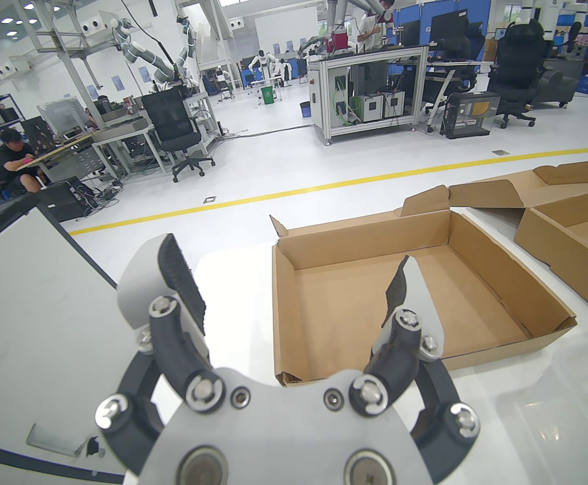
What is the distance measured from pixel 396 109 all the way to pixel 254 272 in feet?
10.660

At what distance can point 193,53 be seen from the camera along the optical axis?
3639 millimetres

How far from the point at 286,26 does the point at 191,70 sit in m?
3.091

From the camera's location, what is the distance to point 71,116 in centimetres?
311.4

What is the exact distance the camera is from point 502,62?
200.8 centimetres

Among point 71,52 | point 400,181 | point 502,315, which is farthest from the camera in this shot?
point 71,52

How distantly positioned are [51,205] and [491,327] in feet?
12.882

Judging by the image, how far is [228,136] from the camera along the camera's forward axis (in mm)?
3977

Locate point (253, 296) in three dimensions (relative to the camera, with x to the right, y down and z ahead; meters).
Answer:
(-0.060, 0.092, 0.400)

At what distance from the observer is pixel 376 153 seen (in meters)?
2.445

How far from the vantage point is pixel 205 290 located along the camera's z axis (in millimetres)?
423

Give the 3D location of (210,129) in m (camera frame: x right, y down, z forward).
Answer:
(-1.353, -2.057, 3.827)

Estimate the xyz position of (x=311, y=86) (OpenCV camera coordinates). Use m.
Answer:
(0.338, -2.135, 2.873)

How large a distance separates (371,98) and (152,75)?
3.363 m

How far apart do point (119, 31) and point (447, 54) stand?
4.047 m

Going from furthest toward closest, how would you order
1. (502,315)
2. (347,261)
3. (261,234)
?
1. (261,234)
2. (347,261)
3. (502,315)

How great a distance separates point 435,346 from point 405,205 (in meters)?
0.513

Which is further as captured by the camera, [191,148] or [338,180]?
[191,148]

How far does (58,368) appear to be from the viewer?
371mm

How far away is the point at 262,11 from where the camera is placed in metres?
4.941

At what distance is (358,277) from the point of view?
0.376 metres

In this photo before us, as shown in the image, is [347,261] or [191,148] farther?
[191,148]

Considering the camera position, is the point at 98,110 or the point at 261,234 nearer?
the point at 261,234
